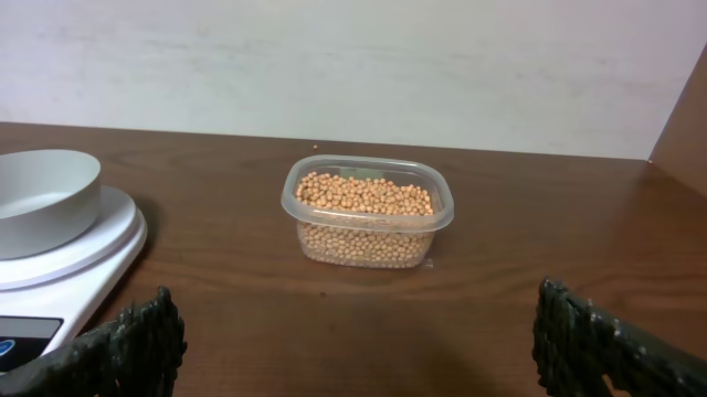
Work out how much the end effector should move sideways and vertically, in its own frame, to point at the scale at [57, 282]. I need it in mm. left 233 millimeters, then down 108 millimeters
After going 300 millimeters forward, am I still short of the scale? nope
